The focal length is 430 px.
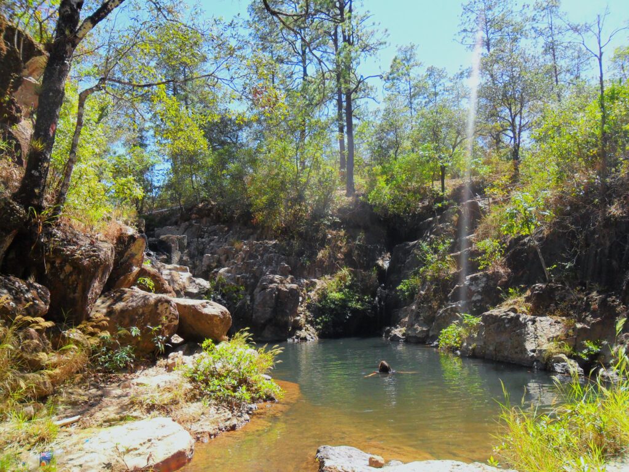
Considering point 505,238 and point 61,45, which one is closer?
point 61,45

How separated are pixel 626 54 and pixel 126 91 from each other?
49.6ft

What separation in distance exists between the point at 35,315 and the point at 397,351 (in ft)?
36.2

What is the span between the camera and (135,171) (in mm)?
25750

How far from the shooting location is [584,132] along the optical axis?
44.4 ft

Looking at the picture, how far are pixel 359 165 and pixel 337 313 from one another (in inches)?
573

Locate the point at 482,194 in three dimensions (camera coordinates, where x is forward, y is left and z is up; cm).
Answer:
(2252, -874, 216)

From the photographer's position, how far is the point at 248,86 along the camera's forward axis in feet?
31.6

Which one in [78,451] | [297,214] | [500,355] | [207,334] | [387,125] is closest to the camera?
[78,451]

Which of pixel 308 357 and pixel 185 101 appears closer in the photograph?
pixel 308 357

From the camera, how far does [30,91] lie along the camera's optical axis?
10000 millimetres

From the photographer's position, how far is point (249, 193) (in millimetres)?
25469

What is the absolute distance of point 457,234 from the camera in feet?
62.8

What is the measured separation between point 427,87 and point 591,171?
2194 centimetres

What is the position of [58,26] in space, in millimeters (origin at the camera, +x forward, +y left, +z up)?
(7227, 4270, 3501)

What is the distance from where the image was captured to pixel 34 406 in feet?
18.1

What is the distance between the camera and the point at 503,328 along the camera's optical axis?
1185cm

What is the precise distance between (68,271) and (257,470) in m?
4.64

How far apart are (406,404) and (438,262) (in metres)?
10.8

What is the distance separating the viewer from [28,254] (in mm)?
6824

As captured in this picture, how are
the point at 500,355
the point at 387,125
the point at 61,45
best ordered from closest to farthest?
the point at 61,45 → the point at 500,355 → the point at 387,125

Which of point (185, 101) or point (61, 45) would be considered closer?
point (61, 45)

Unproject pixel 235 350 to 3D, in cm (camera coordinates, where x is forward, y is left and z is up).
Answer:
(807, 147, -212)
